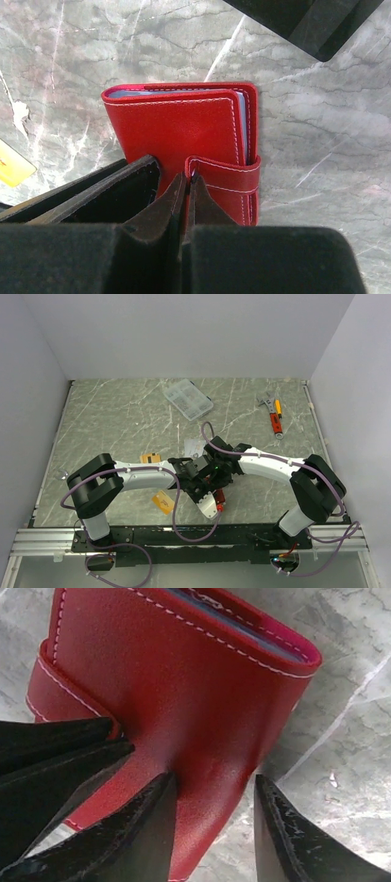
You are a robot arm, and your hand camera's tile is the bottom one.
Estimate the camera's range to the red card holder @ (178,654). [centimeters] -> Approximately 12.4 cm.
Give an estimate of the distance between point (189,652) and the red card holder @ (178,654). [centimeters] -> Estimated: 0.4 cm.
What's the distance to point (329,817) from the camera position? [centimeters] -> The camera is 15.0 cm from point (329,817).
